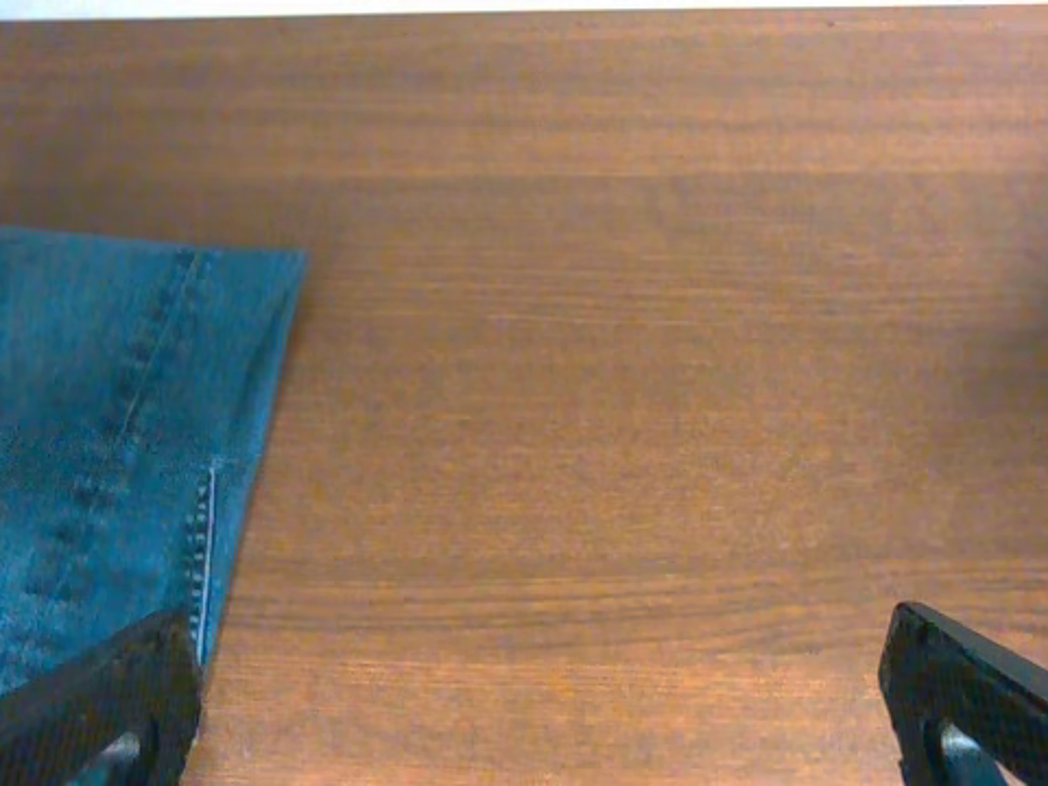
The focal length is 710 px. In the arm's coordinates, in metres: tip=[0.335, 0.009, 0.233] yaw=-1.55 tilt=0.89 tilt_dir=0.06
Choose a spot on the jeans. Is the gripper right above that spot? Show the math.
Jeans: at (66, 356)
Going straight down, the gripper lands at: (564, 700)
Error right in the picture ≈ -0.240 m
Error up in the picture ≈ 0.147 m
Picture right, in the arm's axes = (cos(yaw), sin(yaw)) = (cos(-1.55), sin(-1.55)) = (0.021, -1.000)
Picture up, in the arm's axes = (-sin(yaw), cos(yaw)) = (1.000, 0.021)
Move = error right × picture right + error up × picture up = -0.240 × (0.021, -1.000) + 0.147 × (1.000, 0.021) = (0.142, 0.243) m
New position = tip + move = (0.335, 0.009) + (0.142, 0.243) = (0.477, 0.252) m
Distance to move = √(0.142² + 0.243²) = 0.281 m
Lined up (within 0.02 m)? 0.281 ≥ 0.02, so no
